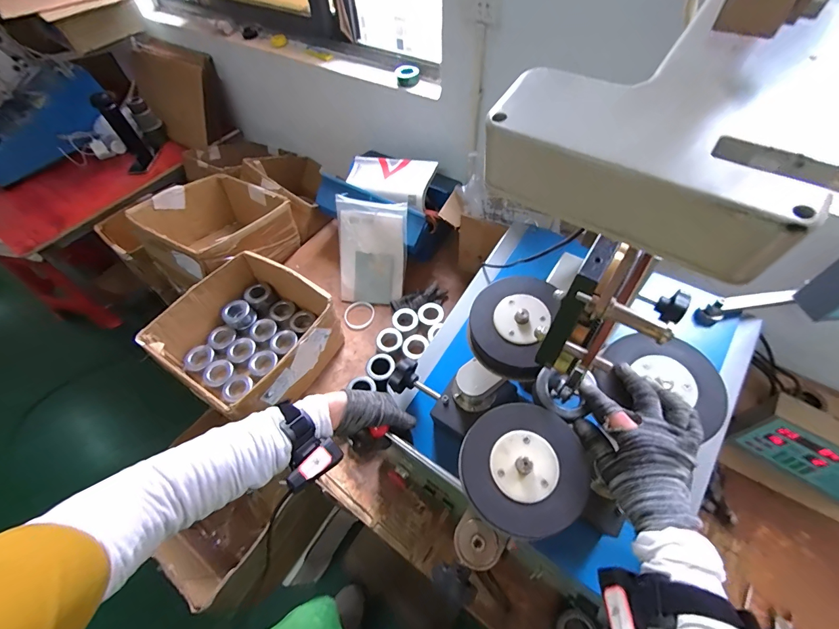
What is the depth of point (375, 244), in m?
0.99
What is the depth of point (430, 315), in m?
0.99
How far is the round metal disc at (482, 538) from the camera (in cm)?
45.8
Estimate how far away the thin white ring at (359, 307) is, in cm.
102.1
